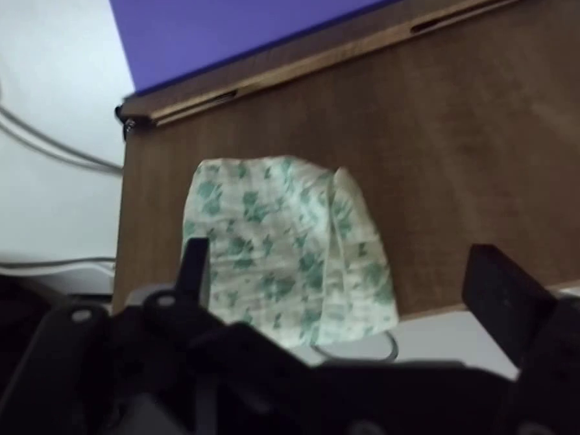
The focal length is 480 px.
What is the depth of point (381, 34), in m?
0.39
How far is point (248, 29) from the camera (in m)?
0.44
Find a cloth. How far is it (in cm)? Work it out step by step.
Location: (281, 247)
Opposite edges: (275, 156), (297, 348)
Apparent size = sqrt((297 - 275)^2 + (348 - 156)^2) = 193 px
Real size ≈ 13.7 cm
Depth = focal length * real size / apparent size = 480 * 13.7 / 193 = 34.1 cm
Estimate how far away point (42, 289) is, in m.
0.65
